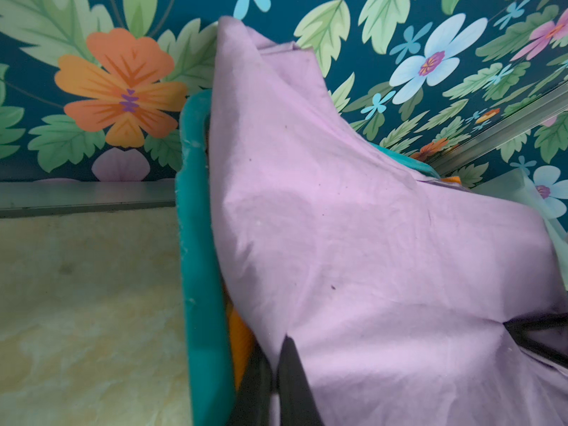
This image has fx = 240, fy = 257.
Compare the depth of the spot at <426, 104> and the spot at <304, 142>; which is closer to the camera?
The spot at <304, 142>

Which one's further back, the spot at <142, 179> or the spot at <95, 91>?
The spot at <142, 179>

Depth comparison between the spot at <89, 198> and the spot at <519, 74>: which is farther?
The spot at <519, 74>

The spot at <344, 81> — depth? (in centimetres) Round it.
About 21 centimeters

Please estimate how far the spot at <95, 91> lies from the spot at <426, 104>. (in centimetres) Round it.
About 34 centimeters

Measure the straight-line distance from the spot at <519, 74> to the spot at <142, 179>. (in centimetres) Round it.
About 48 centimeters

How far would I have to move to get from the spot at <304, 142> to the spot at <89, 198> in a straight line? (in centimetres) Round it.
About 18 centimeters

